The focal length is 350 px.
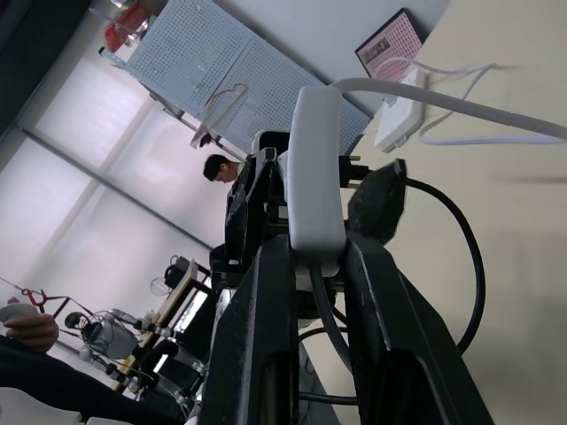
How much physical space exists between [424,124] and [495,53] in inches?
4.77

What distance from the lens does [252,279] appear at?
7.4cm

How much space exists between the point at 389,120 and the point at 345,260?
55.9 cm

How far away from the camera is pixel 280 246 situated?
0.281 feet

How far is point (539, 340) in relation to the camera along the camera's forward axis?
208 mm

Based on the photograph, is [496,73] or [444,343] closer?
[444,343]

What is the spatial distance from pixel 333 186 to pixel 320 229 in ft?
0.04

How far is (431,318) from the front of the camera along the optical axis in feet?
0.22

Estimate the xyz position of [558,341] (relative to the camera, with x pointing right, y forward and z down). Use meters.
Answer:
(0.161, 0.199, 0.075)

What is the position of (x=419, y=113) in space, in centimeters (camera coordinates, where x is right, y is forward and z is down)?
(21.1, 52.1, -14.8)

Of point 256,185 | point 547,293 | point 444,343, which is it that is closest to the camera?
point 444,343

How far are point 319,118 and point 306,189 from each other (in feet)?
0.08

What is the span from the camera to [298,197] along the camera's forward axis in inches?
3.54

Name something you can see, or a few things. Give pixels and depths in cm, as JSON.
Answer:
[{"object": "switch", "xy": [317, 173], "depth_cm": 9.3}]

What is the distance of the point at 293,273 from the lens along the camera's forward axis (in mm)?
77

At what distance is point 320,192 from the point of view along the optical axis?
0.09m

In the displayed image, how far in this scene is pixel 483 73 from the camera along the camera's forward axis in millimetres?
426
